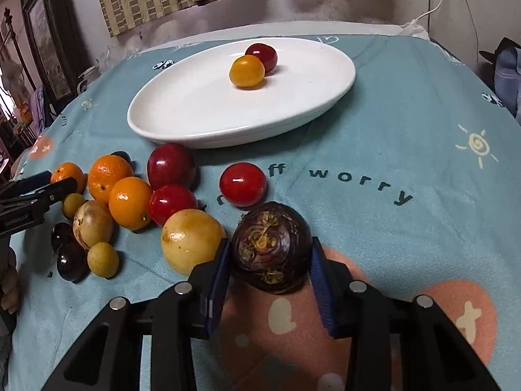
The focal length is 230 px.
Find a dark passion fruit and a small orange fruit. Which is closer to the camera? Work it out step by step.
Dark passion fruit: pixel (271, 241), depth: about 10.3 cm
Small orange fruit: pixel (130, 194), depth: about 13.4 cm
Compare the depths: 10.3 < 13.4
Answer: dark passion fruit
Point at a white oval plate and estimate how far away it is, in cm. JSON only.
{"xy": [192, 104], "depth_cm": 24.7}
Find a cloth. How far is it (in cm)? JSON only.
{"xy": [420, 185], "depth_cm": 12.8}
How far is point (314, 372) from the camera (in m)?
0.079
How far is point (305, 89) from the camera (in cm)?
23.2
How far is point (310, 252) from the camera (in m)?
0.107
